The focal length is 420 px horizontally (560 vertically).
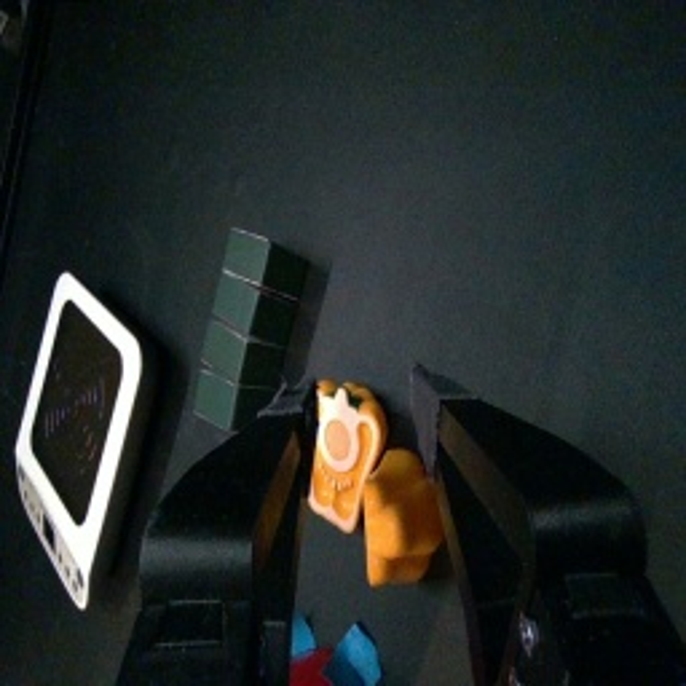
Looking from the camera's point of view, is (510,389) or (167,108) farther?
(167,108)

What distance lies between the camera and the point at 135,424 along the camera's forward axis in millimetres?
328

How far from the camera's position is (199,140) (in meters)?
0.357

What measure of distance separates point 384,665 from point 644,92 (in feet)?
0.768

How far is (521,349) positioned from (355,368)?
3.60 inches

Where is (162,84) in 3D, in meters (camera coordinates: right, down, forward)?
(-0.173, -0.187, 0.401)

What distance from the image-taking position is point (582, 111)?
18.9 centimetres

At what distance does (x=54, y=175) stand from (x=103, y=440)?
0.327 m

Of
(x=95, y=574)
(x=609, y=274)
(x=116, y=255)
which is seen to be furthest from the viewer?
(x=116, y=255)

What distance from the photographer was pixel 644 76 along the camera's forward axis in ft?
0.579

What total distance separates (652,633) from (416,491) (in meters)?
0.129

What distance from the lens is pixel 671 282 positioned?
16.4cm

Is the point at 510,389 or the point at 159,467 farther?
the point at 159,467

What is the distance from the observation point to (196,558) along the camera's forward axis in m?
0.070

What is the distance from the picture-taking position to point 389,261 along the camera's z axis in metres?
0.238

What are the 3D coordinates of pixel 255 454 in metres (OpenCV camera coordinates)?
(-0.019, 0.018, 0.094)

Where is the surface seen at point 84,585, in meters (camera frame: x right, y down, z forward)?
(-0.209, 0.146, 0.337)

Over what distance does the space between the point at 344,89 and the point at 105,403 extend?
259 mm

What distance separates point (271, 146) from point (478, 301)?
0.179 meters

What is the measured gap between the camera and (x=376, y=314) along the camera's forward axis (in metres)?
0.240

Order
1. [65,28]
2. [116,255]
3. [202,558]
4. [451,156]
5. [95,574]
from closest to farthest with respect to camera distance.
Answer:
1. [202,558]
2. [451,156]
3. [95,574]
4. [116,255]
5. [65,28]

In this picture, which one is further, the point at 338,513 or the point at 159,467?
the point at 159,467

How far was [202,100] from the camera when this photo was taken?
1.183ft
